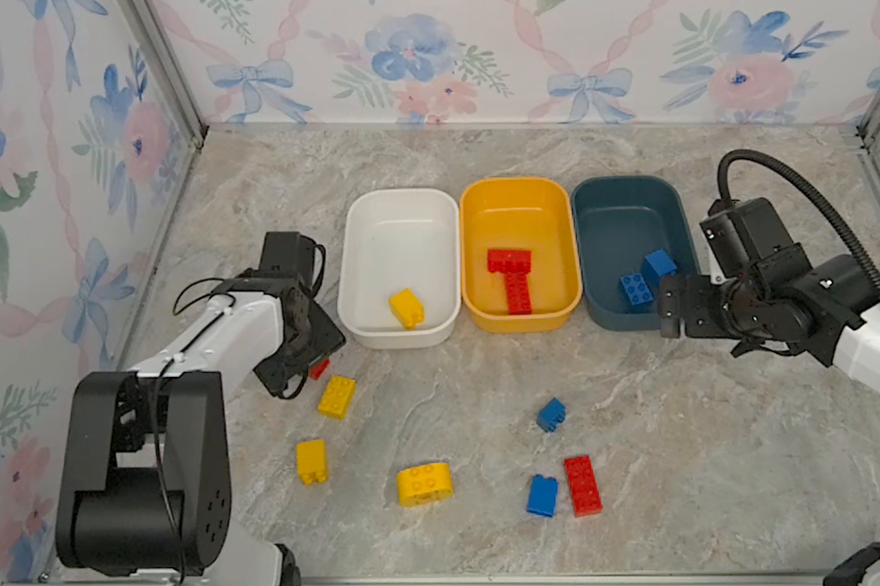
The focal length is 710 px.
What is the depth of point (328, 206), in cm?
112.5
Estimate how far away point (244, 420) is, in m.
0.90
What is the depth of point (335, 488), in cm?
85.1
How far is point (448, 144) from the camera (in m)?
1.22
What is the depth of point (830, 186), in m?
1.16
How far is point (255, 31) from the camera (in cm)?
111.5
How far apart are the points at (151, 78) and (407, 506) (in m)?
0.77
